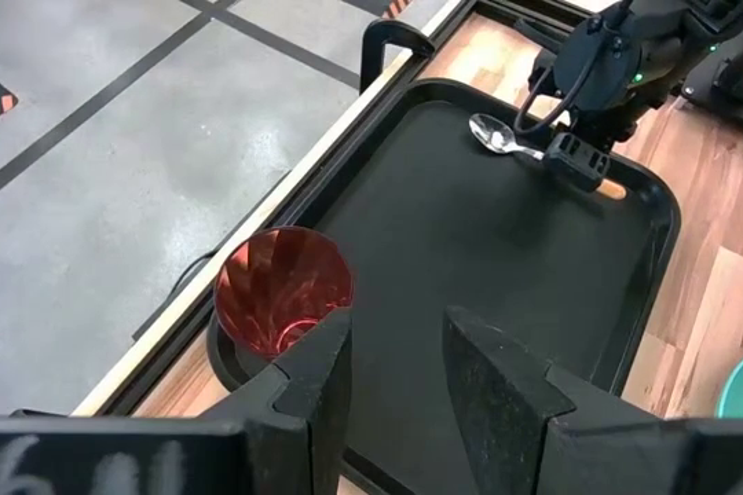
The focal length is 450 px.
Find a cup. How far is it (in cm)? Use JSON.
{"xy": [285, 292], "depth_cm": 35.4}
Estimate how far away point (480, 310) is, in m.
0.449
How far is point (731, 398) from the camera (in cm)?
39.5
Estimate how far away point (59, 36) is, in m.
1.927
